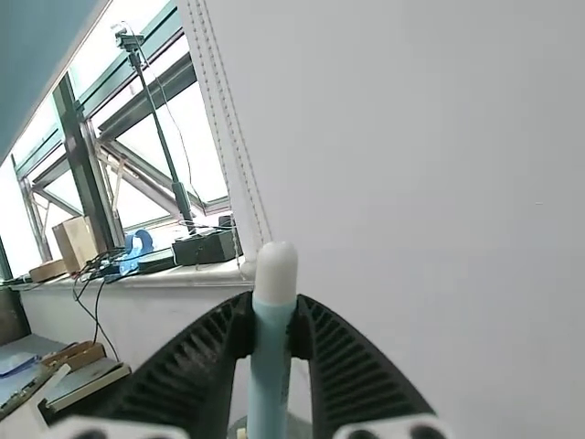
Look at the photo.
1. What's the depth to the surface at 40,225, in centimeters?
about 223.2 cm
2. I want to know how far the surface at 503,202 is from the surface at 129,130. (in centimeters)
about 135.0 cm
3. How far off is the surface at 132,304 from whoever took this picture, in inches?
about 44.3 in
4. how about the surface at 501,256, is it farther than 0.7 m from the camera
no
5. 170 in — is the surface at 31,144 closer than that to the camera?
yes
